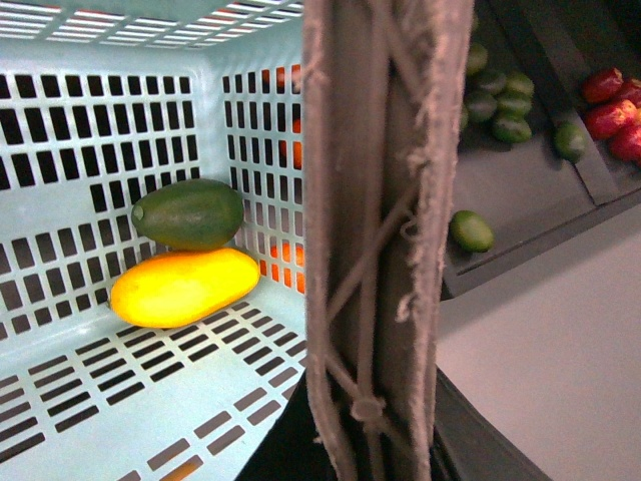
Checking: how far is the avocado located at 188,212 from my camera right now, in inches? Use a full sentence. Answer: From where the picture was taken, the avocado located at 188,212 is about 11.6 in away.
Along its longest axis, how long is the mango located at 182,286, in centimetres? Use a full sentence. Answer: The actual length of the mango located at 182,286 is close to 11.2 cm.
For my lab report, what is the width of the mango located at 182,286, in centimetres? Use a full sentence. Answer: The width of the mango located at 182,286 is 5.5 cm.
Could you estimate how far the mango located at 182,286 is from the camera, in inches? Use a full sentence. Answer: From the viewpoint of this photo, the mango located at 182,286 is 11.6 in away.
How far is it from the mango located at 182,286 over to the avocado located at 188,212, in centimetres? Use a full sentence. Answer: The Euclidean distance from the mango located at 182,286 to the avocado located at 188,212 measures 5.4 cm.
